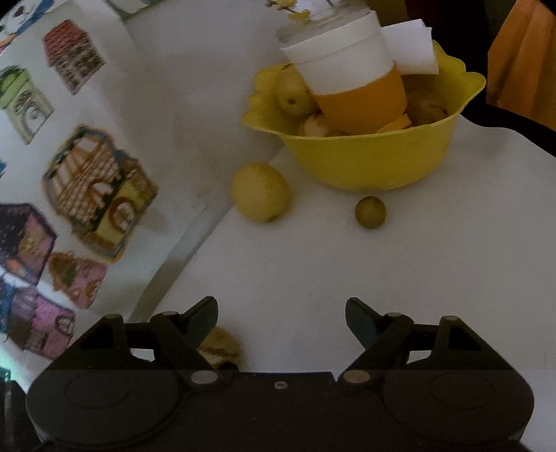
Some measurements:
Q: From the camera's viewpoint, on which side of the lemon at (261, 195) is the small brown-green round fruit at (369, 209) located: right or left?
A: right
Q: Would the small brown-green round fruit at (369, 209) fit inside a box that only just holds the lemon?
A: yes
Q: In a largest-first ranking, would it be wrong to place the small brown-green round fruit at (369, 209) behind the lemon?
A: no
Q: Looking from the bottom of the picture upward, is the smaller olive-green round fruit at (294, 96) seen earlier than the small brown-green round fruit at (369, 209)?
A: no
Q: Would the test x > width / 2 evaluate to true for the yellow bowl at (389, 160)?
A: yes
